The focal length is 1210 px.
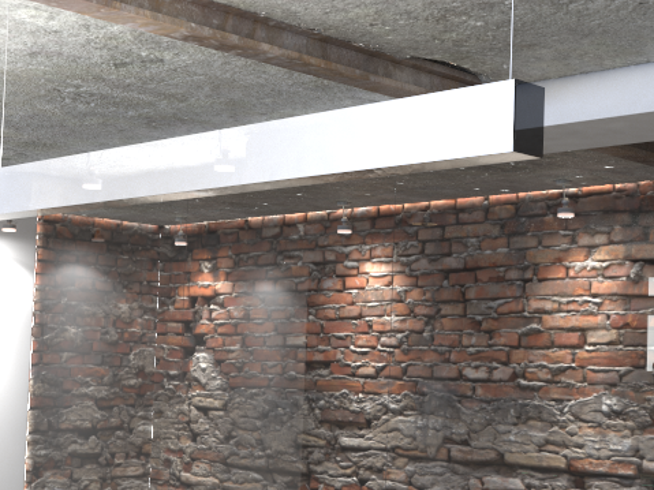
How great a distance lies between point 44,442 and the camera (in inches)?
280

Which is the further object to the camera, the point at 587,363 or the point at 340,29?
the point at 587,363

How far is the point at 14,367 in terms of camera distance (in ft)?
23.8

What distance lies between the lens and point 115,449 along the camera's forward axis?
6590 mm

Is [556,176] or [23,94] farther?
[556,176]

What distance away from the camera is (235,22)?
3.02 metres

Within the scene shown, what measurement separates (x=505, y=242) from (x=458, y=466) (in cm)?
92

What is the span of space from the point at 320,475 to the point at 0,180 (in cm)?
280

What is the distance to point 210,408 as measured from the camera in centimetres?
602

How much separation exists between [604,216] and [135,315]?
300cm

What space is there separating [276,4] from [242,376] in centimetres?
317

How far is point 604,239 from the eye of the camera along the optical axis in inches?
173

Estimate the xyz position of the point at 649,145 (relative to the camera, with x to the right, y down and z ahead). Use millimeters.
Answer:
(1157, -360, 4293)

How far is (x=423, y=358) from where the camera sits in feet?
16.4

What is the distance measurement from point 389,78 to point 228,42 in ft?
1.78

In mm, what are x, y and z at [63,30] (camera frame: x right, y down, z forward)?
(-689, -562, 3290)

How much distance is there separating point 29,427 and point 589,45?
5030 millimetres

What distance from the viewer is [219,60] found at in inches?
139

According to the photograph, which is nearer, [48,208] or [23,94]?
[48,208]

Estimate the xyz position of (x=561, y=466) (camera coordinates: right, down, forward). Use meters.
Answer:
(0.88, 0.83, 4.45)

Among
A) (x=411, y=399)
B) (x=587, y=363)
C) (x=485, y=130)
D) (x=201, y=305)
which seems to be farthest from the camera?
(x=201, y=305)

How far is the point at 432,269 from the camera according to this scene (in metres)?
5.02

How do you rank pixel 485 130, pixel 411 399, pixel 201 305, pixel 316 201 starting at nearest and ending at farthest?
pixel 485 130 < pixel 411 399 < pixel 316 201 < pixel 201 305
